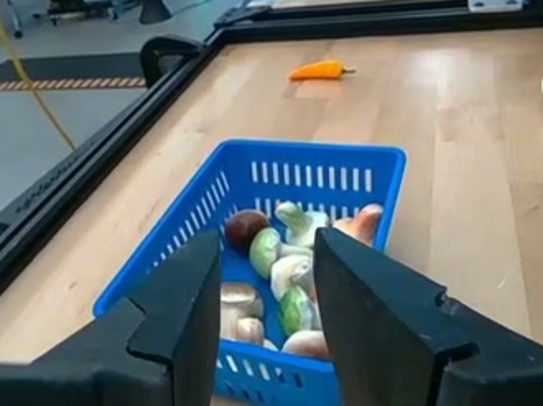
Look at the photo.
fingertips → the blue basket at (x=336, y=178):
213 mm
the orange pepper lateral side vs the fingertips:
right
TCP to the orange pepper along tool axis:
432 mm
